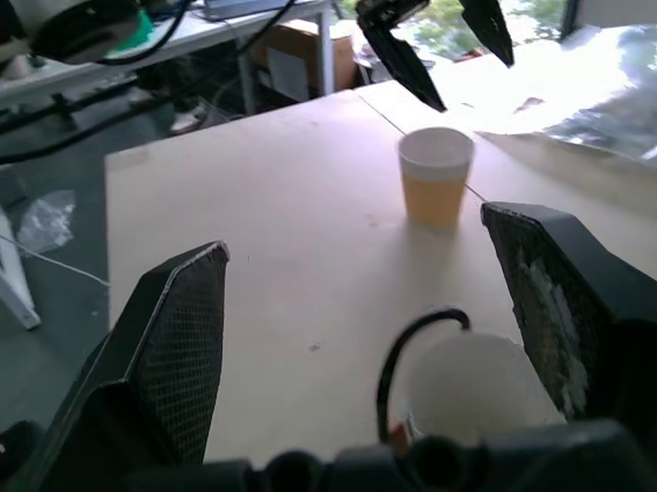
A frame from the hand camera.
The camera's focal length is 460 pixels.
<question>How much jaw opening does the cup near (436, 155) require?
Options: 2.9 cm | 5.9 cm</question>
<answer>5.9 cm</answer>
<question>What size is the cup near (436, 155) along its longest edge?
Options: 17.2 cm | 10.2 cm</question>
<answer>10.2 cm</answer>
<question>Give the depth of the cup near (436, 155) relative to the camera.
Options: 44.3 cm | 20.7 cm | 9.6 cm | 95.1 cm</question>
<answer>44.3 cm</answer>
